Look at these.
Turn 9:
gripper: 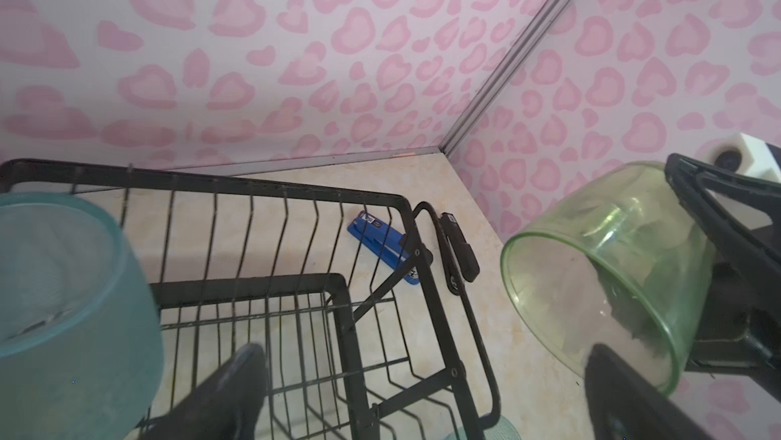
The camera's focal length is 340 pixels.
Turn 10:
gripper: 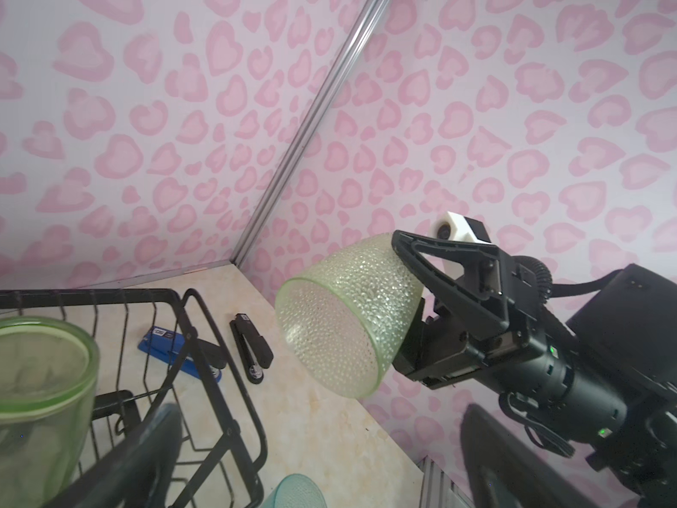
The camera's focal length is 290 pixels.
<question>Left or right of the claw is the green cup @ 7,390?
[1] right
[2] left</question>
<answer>[2]</answer>
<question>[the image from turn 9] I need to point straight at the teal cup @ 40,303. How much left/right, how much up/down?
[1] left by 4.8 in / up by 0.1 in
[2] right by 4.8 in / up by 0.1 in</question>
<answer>[1]</answer>
